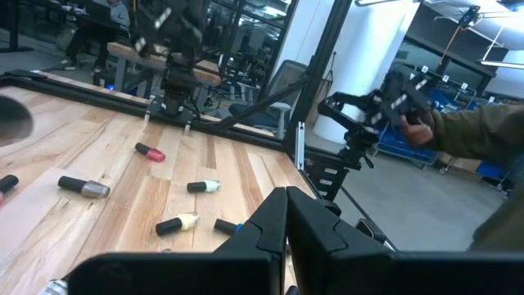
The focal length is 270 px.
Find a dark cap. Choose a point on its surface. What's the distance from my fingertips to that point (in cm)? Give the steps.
Where the fingertips would meet: at (288, 196), depth ≈ 11.0 cm
Dark cap: at (71, 183), depth ≈ 36.4 cm
Forward = object depth - fingertip depth = 36.4 - 11.0 = 25.4 cm
Right of the fingertips ≈ -27.7 cm
Down from the fingertips ≈ 2.8 cm
Straight-line distance = √(forward² + right² + down²) = √(25.4² + (-27.7)² + 2.8²) = 37.7 cm
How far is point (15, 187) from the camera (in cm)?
34.1
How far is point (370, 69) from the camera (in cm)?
358.9
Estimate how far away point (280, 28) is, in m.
3.379
